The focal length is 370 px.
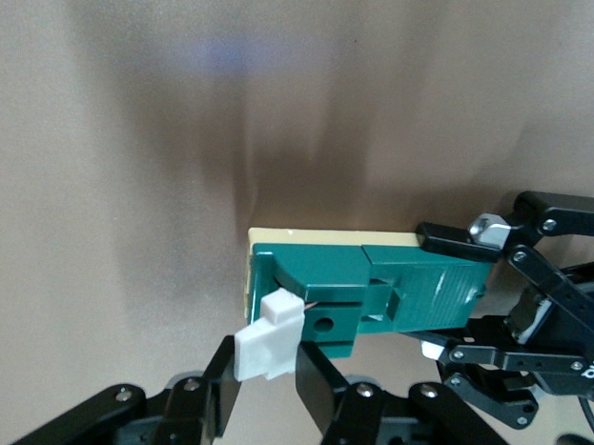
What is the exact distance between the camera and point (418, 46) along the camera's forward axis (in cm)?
15.7

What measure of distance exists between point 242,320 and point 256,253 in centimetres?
6.2

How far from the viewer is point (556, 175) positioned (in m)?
0.20

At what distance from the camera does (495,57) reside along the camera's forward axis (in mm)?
165

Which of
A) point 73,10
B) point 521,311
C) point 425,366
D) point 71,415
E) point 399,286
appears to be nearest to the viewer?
point 71,415

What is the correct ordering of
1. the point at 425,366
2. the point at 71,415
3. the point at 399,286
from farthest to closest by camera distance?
the point at 425,366, the point at 399,286, the point at 71,415

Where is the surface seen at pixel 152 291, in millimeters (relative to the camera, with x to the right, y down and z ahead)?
(-73, 35, 186)

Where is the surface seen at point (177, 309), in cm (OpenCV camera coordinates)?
(-6.3, 4.6, 19.4)

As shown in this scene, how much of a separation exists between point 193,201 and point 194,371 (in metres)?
0.09

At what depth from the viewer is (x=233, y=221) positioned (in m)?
0.18

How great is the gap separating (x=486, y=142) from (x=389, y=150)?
0.05 m

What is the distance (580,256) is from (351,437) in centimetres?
22.1

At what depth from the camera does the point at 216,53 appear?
0.14m

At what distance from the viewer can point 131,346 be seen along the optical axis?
19.9cm

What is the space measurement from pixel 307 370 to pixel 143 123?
0.12m

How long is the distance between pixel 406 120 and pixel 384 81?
21 mm

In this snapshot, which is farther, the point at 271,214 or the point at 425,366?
the point at 425,366

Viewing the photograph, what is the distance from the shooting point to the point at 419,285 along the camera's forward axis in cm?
17.6

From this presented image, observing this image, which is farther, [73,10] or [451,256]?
[451,256]

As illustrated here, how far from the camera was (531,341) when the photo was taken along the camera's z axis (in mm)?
190

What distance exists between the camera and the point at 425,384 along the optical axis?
111 mm

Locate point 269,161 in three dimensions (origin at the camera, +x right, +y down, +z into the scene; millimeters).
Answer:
(-13, -28, 168)
